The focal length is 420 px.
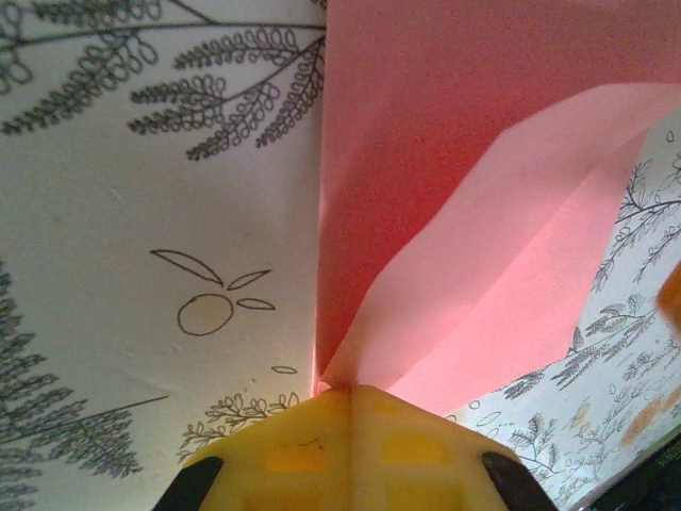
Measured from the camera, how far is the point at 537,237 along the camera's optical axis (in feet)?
0.346

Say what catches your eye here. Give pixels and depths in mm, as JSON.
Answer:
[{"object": "desk", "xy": [129, 267], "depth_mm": 56}]

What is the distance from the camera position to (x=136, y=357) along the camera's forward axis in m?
0.063

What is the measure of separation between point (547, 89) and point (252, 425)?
0.281ft

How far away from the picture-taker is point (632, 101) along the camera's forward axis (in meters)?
0.099

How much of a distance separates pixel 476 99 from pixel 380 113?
0.067 ft

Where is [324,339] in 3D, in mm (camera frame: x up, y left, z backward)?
(-16, 4, -81)

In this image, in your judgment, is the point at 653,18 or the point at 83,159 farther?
the point at 653,18

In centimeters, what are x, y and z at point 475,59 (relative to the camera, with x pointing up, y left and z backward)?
(3.4, -2.3, -7.1)

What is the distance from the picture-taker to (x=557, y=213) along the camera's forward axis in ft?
0.345

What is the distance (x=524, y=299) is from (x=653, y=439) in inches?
11.08

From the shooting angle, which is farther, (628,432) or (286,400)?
(628,432)

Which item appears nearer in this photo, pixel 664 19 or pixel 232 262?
pixel 232 262

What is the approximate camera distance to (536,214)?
0.100 m

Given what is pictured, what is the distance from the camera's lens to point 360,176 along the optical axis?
0.068 meters

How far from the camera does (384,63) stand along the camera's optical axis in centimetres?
6.2

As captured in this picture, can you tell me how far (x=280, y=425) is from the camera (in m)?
0.073

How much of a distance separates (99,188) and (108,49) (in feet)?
0.052
